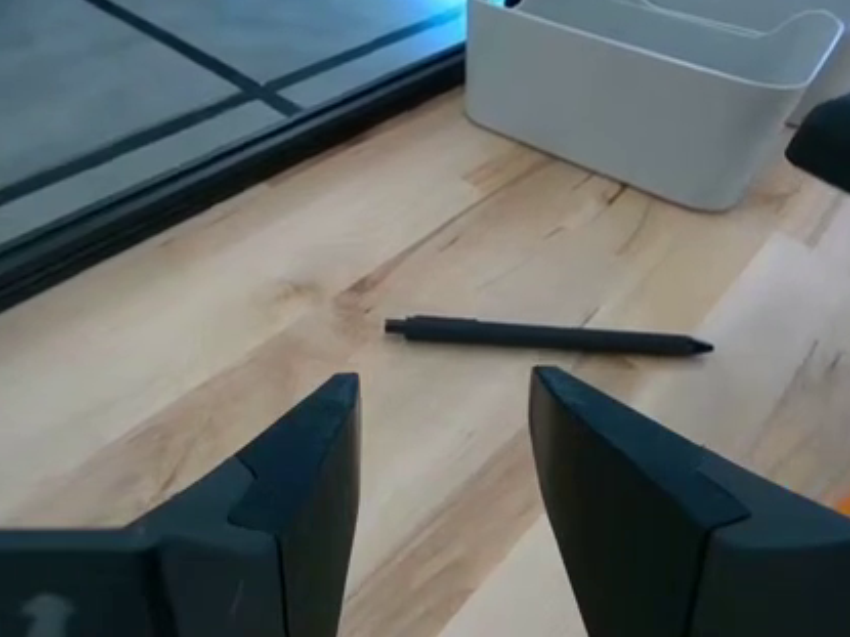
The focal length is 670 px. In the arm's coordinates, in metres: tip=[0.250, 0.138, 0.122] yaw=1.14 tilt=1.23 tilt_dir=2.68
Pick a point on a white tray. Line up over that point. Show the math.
White tray: pixel (642, 91)
Where the gripper would land: below the image
Gap right in the image ≈ 0.132 m
Gap up in the image ≈ 0.262 m
Image right, in the arm's axes = (cos(yaw), sin(yaw)) = (cos(1.14), sin(1.14)) = (0.418, 0.909)
Image up, in the arm's axes = (-sin(yaw), cos(yaw)) = (-0.909, 0.418)
Move = gap right × image right + gap up × image up = 0.132 × (0.418, 0.909) + 0.262 × (-0.909, 0.418) = (-0.183, 0.230) m
Target = tip + move = (0.250, 0.138) + (-0.183, 0.230) = (0.067, 0.368) m
Length of the move = √((-0.183)² + 0.230²) = 0.294 m
Lined up to begin with (within 0.02 m)? 0.294 ≥ 0.02, so no
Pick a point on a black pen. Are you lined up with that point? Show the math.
Black pen: pixel (427, 328)
Where the gripper would land: below the image
Gap right in the image ≈ 0.019 m
Gap up in the image ≈ 0.139 m
Image right, in the arm's axes = (cos(yaw), sin(yaw)) = (cos(1.14), sin(1.14)) = (0.418, 0.909)
Image up, in the arm's axes = (-sin(yaw), cos(yaw)) = (-0.909, 0.418)
Move = gap right × image right + gap up × image up = 0.019 × (0.418, 0.909) + 0.139 × (-0.909, 0.418) = (-0.118, 0.075) m
Target = tip + move = (0.250, 0.138) + (-0.118, 0.075) = (0.132, 0.213) m
Length of the move = √((-0.118)² + 0.075²) = 0.140 m
Lined up (within 0.02 m)? 0.140 ≥ 0.02, so no
